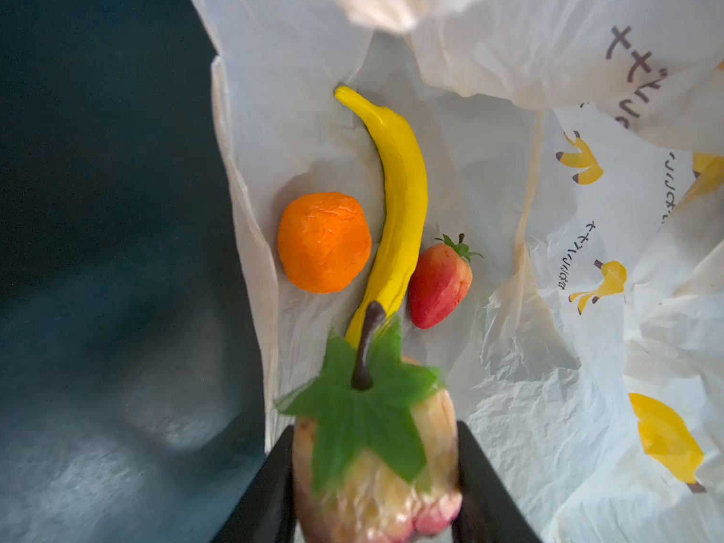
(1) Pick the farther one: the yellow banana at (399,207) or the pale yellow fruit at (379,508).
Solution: yellow banana
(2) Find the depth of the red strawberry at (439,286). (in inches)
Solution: 10.7
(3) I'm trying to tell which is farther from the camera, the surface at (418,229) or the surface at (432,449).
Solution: surface at (418,229)
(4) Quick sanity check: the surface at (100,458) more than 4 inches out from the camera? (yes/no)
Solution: yes
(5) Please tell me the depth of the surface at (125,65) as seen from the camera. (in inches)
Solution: 5.4
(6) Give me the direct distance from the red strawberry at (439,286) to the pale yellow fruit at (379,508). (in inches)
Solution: 8.6
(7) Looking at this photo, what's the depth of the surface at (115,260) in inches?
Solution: 5.6
